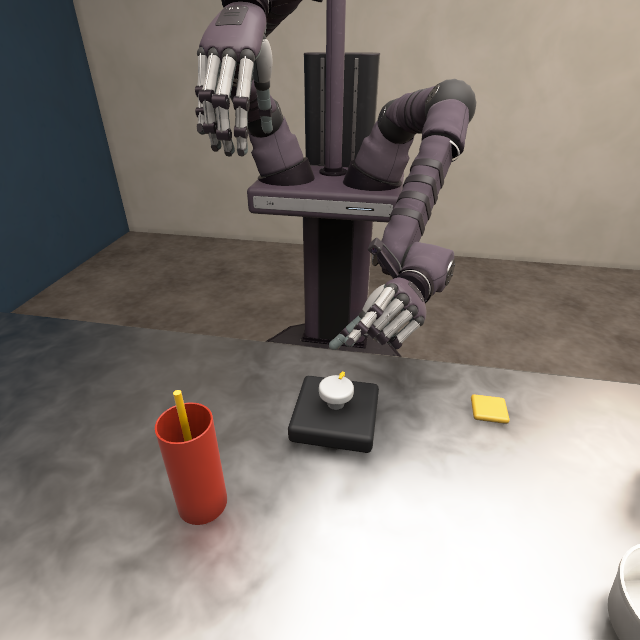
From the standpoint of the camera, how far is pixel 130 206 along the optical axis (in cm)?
351.4

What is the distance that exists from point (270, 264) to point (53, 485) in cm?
261.8

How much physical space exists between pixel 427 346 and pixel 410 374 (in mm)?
1600

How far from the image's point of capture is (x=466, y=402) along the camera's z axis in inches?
27.46

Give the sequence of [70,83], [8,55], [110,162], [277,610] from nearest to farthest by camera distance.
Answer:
[277,610] < [8,55] < [70,83] < [110,162]

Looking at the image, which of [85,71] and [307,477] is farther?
[85,71]

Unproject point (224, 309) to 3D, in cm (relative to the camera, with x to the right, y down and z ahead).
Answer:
(-56.4, -6.2, 260.8)

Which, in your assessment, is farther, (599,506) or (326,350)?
(326,350)

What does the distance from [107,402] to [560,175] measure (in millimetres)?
3023

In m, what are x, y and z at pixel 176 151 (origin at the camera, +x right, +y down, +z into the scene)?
(-1.041, -1.223, 3.203)

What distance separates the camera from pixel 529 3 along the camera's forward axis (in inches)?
94.34

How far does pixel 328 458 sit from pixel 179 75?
10.123ft

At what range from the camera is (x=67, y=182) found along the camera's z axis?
2910 mm

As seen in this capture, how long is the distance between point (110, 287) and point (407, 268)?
260.5cm

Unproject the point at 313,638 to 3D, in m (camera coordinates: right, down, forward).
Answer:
(-0.006, 0.307, 0.425)

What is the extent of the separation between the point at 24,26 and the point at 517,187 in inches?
121.55

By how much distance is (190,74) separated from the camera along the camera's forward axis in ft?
9.534

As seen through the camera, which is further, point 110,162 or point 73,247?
point 110,162

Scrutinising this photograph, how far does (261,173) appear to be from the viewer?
131.9cm

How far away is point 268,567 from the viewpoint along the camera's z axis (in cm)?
48.2

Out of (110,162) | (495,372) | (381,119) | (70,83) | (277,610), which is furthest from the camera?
(110,162)

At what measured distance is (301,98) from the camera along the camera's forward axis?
112.60 inches

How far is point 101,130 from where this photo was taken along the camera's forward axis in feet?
10.439
